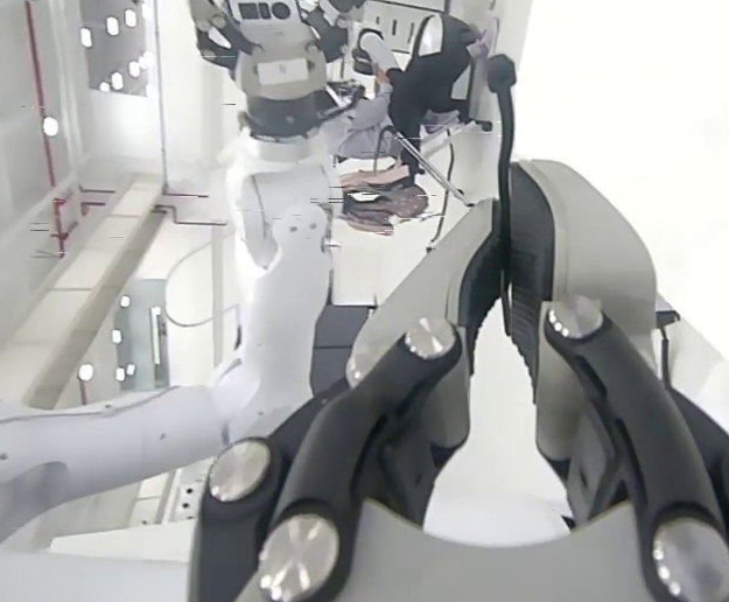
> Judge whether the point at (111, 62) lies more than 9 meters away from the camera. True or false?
False
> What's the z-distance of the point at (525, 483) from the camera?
Around 2.22 meters
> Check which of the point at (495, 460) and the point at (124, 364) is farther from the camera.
The point at (124, 364)
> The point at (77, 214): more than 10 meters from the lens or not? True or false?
False
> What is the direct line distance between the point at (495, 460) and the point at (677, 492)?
Around 2.70 meters
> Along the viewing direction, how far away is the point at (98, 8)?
Around 6.62 meters
